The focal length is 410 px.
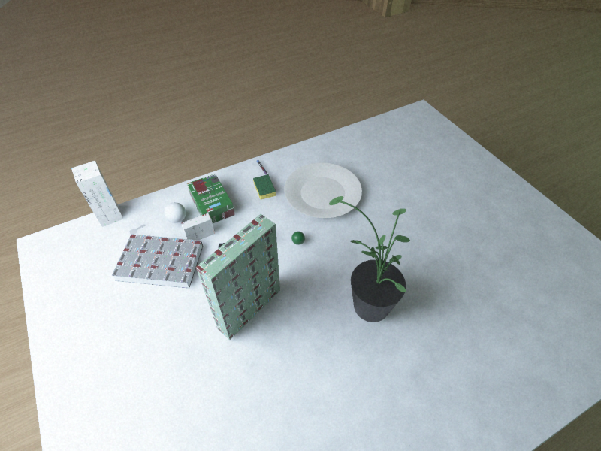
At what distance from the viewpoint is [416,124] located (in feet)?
5.469

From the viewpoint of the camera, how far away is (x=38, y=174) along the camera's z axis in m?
2.370

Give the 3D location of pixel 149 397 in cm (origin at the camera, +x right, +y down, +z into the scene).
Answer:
(-36.4, 41.3, 98.5)

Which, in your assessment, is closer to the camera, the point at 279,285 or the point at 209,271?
the point at 209,271

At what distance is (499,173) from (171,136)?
1.934 m

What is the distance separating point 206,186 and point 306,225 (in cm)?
35.5

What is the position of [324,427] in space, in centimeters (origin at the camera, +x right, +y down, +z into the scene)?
(5.5, 46.5, 94.4)

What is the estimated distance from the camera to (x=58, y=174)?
7.791ft

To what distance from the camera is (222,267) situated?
34.03 inches

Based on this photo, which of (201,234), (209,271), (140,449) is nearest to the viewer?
(209,271)

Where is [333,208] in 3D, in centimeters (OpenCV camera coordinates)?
(11.1, -5.6, 136.6)

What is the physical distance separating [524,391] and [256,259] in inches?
28.56

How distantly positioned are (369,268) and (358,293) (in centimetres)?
8.1

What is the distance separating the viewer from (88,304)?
44.97 inches

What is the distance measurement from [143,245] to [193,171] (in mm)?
1222

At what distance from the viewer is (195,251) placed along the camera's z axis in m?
1.222

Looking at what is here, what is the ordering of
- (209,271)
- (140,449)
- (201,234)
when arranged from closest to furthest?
(209,271), (140,449), (201,234)

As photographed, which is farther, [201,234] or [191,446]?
[201,234]

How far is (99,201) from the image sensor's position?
124.5 centimetres

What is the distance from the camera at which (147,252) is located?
1.220m

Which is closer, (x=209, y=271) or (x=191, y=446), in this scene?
(x=209, y=271)

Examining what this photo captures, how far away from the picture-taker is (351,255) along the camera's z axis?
125.3 centimetres

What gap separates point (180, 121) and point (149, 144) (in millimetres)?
282
